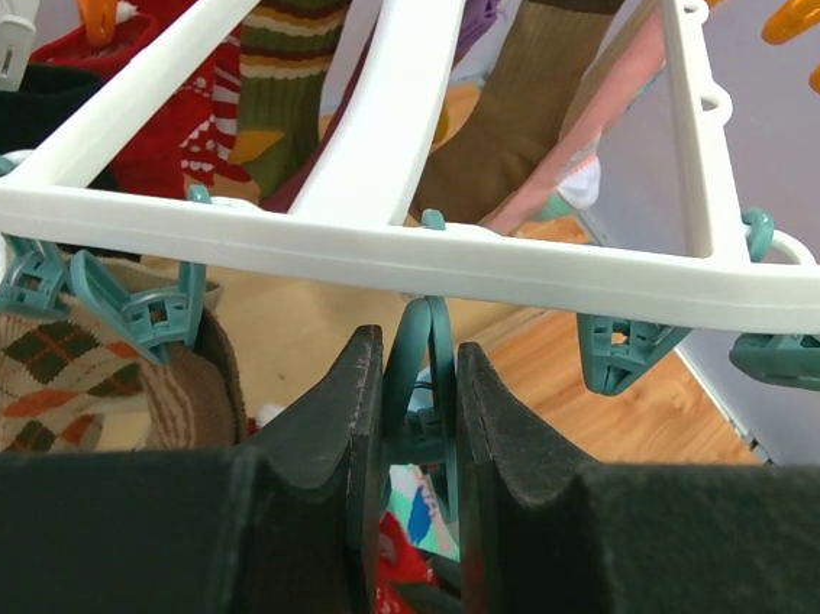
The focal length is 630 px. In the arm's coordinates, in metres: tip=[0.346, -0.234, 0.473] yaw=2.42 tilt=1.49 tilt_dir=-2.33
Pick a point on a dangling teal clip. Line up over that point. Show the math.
Dangling teal clip: pixel (616, 364)
Going straight down, the gripper lands at: (422, 350)
Error right in the picture ≈ 0.044 m
Error up in the picture ≈ -0.003 m
Picture right, in the arm's axes = (cos(yaw), sin(yaw)) = (cos(2.42), sin(2.42)) = (-0.751, 0.661)
Picture up, in the arm's axes = (-sin(yaw), cos(yaw)) = (-0.661, -0.751)
Move = error right × picture right + error up × picture up = 0.044 × (-0.751, 0.661) + (-0.003) × (-0.661, -0.751) = (-0.031, 0.031) m
Goal = tip + move = (0.346, -0.234) + (-0.031, 0.031) = (0.315, -0.203) m
Length of the move = √((-0.031)² + 0.031²) = 0.044 m
Lined up already (within 0.02 m)? 0.044 ≥ 0.02, so no
